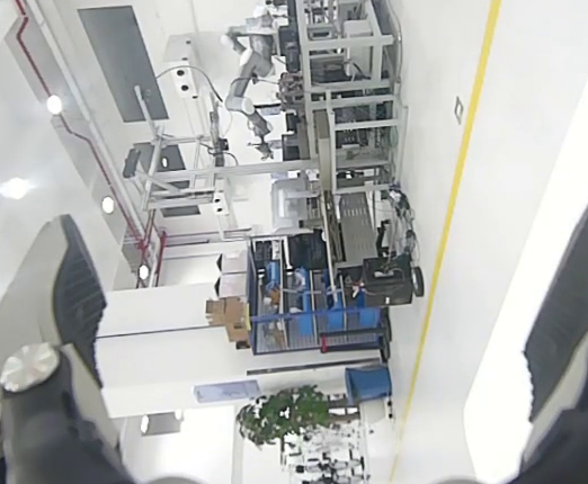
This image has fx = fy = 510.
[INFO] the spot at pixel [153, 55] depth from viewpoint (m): 6.55
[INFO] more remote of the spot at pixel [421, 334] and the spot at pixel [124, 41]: spot at pixel [124, 41]
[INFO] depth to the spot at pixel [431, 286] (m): 3.81
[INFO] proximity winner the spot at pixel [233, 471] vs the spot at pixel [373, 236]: spot at pixel [373, 236]
